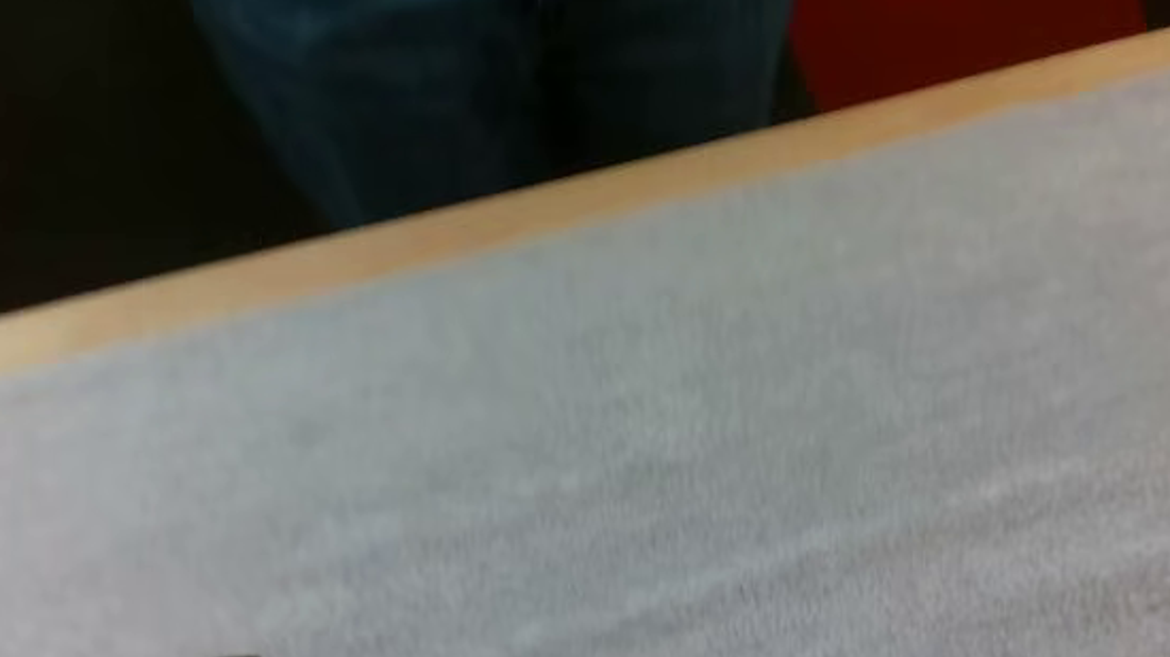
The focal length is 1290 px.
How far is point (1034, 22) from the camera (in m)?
1.02
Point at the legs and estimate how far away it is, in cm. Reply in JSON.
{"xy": [481, 37], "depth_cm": 68.7}
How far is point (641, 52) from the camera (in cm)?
72.6
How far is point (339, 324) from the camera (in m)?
0.67
